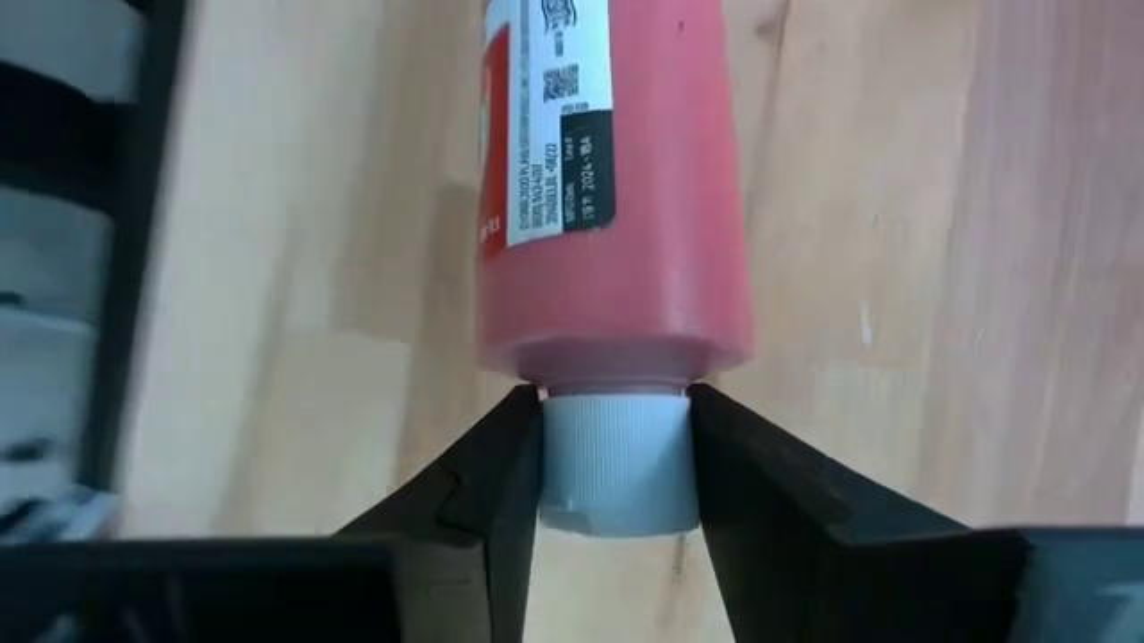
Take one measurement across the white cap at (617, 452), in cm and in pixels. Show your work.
True size ≈ 2.2 cm
Opposite edges: (615, 394), (620, 537)
Apparent size = √((620 − 615)² + (537 − 394)²) = 143 px
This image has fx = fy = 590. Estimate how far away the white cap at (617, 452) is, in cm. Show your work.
Depth = focal length × true size ÷ apparent size = 590 × 2.2 ÷ 143 = 9.1 cm
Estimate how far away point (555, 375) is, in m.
0.10
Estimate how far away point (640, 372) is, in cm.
9.5
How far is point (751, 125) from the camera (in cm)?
15.0
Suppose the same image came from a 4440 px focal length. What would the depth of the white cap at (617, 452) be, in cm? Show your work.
Depth = focal length × true size ÷ apparent size = 4440 × 2.2 ÷ 143 = 68.3 cm
